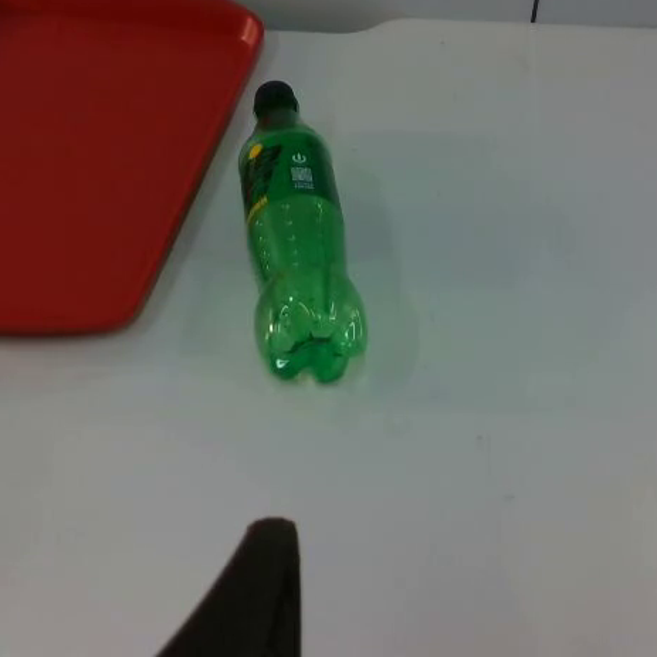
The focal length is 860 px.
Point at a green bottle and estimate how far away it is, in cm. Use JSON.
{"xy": [311, 322], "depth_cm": 45.8}
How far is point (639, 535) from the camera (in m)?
0.425
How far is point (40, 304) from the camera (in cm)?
52.4
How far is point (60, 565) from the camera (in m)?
0.419
